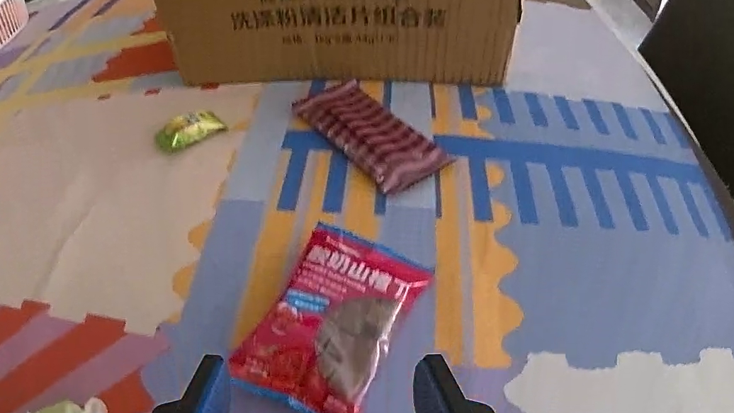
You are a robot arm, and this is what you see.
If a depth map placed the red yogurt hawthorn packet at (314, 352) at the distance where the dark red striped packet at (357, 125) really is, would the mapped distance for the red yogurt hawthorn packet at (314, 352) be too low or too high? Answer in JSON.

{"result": "too high"}

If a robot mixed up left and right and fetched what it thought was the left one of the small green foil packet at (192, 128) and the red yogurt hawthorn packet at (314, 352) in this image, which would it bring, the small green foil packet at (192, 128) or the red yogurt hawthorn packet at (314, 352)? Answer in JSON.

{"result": "the red yogurt hawthorn packet"}

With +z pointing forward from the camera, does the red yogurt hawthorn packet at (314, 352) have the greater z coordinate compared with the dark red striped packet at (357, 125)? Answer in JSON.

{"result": "no"}

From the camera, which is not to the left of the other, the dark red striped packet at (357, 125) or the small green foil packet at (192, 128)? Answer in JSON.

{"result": "the dark red striped packet"}

